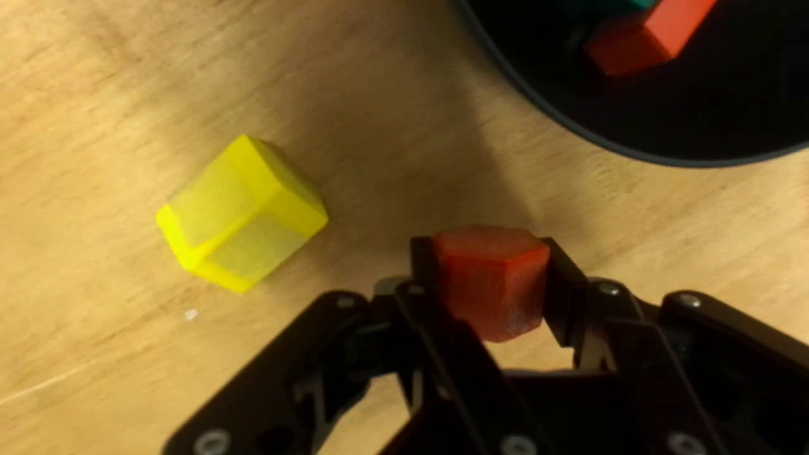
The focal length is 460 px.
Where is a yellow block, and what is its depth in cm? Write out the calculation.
Pixel: (240, 218)
Edges: (201, 173), (280, 263)
Size in pixels = √((280 − 201)² + (263 − 173)²) = 120 px
Physical size ≈ 3.8 cm
Distance from the camera = focal length × physical size ÷ size in pixels = 460 × 3.8 ÷ 120 = 14.6 cm
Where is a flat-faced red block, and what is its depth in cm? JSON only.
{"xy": [493, 258], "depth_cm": 14.1}
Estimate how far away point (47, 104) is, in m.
0.156
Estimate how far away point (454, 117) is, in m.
0.176
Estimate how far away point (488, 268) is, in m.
0.140
